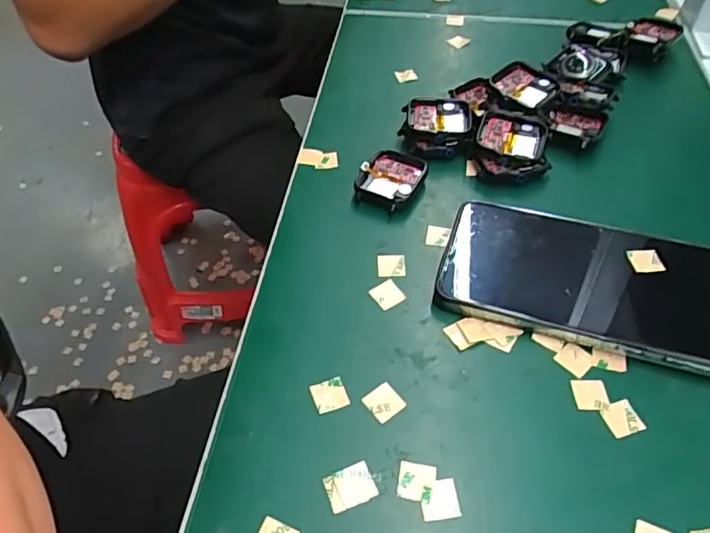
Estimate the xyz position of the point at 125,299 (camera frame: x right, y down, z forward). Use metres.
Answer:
(-0.497, 0.071, 1.173)

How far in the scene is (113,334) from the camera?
1139 millimetres

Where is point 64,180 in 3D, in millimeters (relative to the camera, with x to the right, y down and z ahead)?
(-777, -230, 1450)

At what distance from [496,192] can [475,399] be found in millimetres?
147

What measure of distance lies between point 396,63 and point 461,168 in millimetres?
131

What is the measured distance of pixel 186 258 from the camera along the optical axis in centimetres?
126.6

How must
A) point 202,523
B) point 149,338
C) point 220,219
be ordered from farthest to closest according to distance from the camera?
1. point 220,219
2. point 149,338
3. point 202,523

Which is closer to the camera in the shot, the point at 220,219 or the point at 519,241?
the point at 519,241

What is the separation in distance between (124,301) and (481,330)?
3.470 feet

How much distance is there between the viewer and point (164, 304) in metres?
1.027

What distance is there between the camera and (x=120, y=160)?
0.820 m

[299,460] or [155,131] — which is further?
[155,131]

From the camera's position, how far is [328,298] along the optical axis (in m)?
0.297

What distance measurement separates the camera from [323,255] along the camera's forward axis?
1.041ft

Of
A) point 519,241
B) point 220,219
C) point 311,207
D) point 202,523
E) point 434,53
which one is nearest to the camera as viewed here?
point 202,523

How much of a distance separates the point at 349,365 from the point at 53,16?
475mm

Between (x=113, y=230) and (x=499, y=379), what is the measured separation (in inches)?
48.69

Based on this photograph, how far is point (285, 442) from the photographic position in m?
0.241

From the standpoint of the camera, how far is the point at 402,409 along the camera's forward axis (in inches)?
9.85

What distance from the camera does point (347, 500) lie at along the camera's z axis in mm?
225

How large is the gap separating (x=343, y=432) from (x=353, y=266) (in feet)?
0.327

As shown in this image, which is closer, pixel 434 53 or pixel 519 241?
pixel 519 241

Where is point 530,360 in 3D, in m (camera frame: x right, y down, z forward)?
(0.087, 0.047, 0.268)
